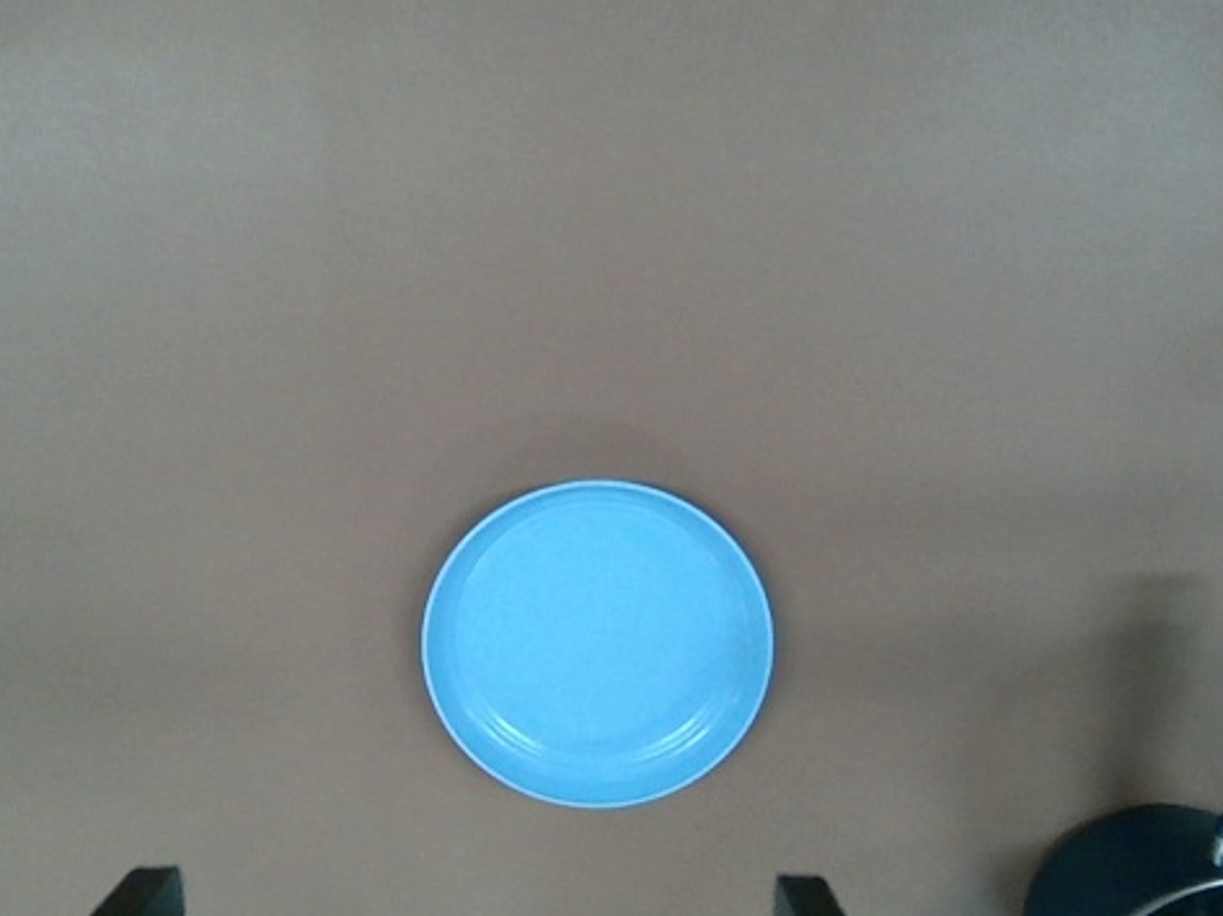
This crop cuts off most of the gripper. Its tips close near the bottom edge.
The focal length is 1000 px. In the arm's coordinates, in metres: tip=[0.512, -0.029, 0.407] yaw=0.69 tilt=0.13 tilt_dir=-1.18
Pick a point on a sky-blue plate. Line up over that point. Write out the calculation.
Sky-blue plate: at (598, 645)
Where the gripper would land: (554, 466)
Gap right in the image ≈ 0.024 m
Gap up in the image ≈ -0.104 m
Image right, in the arm's axes = (cos(yaw), sin(yaw)) = (cos(0.69), sin(0.69)) = (0.771, 0.637)
Image up, in the arm's axes = (-sin(yaw), cos(yaw)) = (-0.637, 0.771)
Move = gap right × image right + gap up × image up = 0.024 × (0.771, 0.637) + (-0.104) × (-0.637, 0.771) = (0.085, -0.065) m
Goal = tip + move = (0.512, -0.029) + (0.085, -0.065) = (0.597, -0.094) m
Distance to move = √(0.085² + (-0.065)²) = 0.107 m
Already lined up (within 0.02 m)? 0.107 ≥ 0.02, so no
